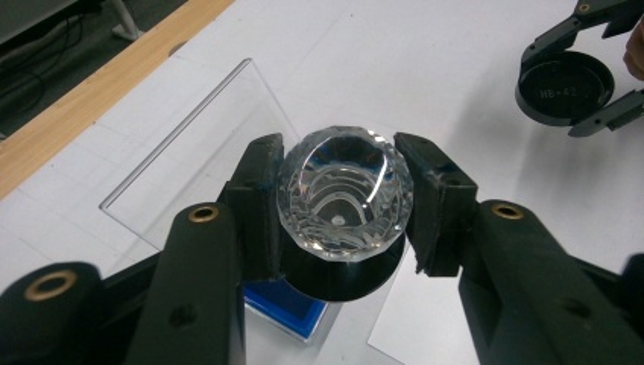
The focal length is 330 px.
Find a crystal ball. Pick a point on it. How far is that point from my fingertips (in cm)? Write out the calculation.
Where the fingertips would meet: at (336, 168), depth ≈ 10.8 cm
Crystal ball: at (345, 186), depth ≈ 9.9 cm
Ahead = object depth − fingertip depth = 9.9 − 10.8 = -0.9 cm
Right of the fingertips ≈ 0.2 cm
Down from the fingertips ≈ 0.6 cm
Distance = √(ahead² + right² + down²) = √((-0.9)² + 0.2² + 0.6²) = 1.1 cm
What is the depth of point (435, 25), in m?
0.392
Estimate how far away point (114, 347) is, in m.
0.063
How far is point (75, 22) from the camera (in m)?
1.710
